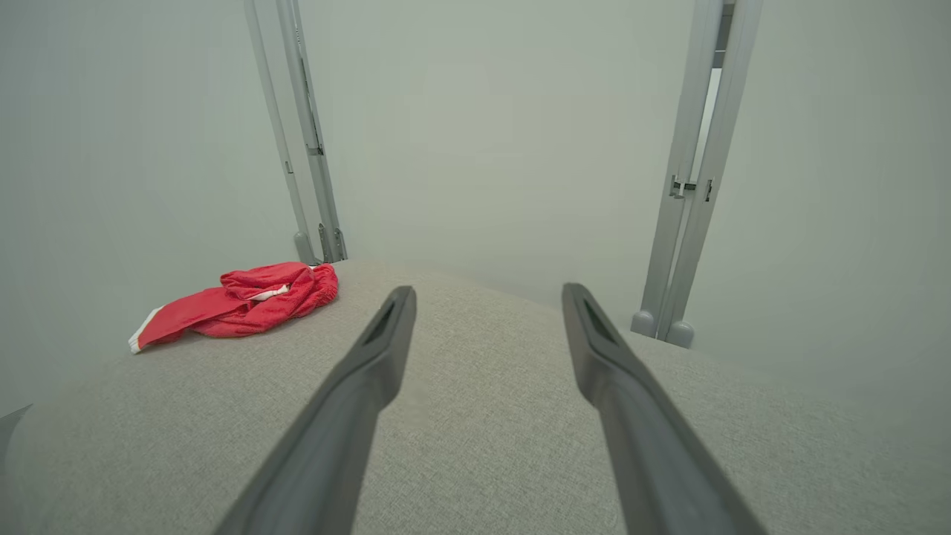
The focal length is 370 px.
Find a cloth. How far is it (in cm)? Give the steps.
Position in the image: (269, 294)
Edge pixels: (146, 319), (337, 287)
Apparent size = sqrt((337 - 146)^2 + (319 - 287)^2) = 194 px
Actual size: about 25.0 cm
Distance = focal length * actual size / apparent size = 370 * 25.0 / 194 = 47.7 cm
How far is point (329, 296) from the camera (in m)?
0.50
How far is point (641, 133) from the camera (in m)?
0.60
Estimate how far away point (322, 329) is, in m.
0.45
